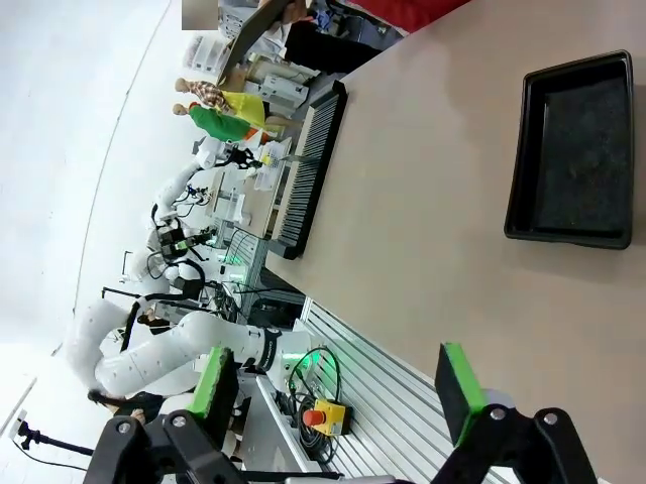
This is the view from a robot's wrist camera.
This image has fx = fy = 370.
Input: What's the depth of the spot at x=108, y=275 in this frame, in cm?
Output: That's 470 cm.
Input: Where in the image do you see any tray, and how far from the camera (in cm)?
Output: x=577, y=151, 28 cm
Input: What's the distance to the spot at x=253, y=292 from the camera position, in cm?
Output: Depth: 206 cm.
